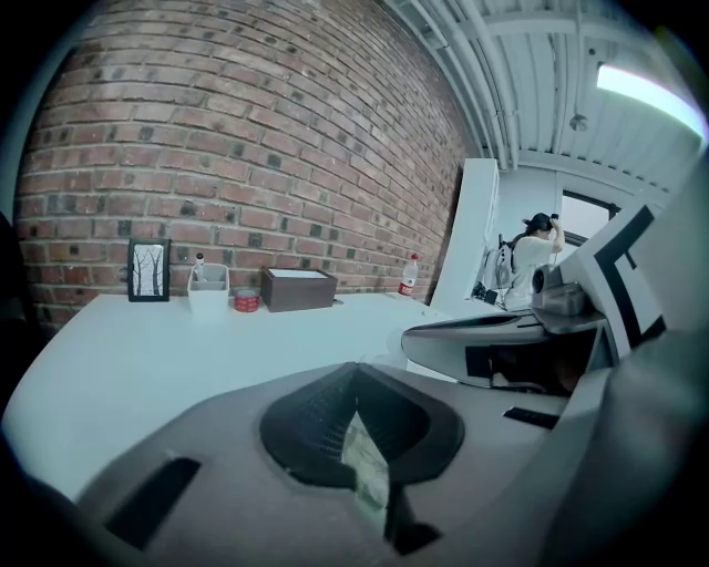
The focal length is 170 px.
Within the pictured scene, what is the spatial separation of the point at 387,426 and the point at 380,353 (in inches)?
11.40

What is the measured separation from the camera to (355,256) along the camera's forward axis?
69.1 centimetres

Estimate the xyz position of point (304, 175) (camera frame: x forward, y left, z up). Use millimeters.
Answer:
(449, 156, 324)

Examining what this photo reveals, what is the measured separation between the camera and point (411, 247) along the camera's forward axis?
0.962 m

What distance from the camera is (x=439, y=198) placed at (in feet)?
3.346

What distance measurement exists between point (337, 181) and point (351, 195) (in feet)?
0.261

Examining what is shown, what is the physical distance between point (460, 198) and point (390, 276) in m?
0.900

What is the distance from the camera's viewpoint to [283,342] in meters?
0.304

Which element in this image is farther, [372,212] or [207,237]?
[372,212]

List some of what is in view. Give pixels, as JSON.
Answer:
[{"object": "pack", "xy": [366, 466]}]

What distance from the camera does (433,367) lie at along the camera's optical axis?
3.99 inches

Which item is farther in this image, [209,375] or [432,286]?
[432,286]

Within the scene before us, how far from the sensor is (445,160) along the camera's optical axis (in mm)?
952

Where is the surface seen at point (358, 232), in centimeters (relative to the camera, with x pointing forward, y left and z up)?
(66.2, -1.2, 20.1)

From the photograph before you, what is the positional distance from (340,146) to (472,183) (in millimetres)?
1139

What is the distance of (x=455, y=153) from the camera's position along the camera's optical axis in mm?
1032

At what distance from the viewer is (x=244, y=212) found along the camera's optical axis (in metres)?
0.380

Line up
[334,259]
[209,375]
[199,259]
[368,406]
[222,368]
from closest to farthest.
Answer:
[368,406], [209,375], [222,368], [199,259], [334,259]
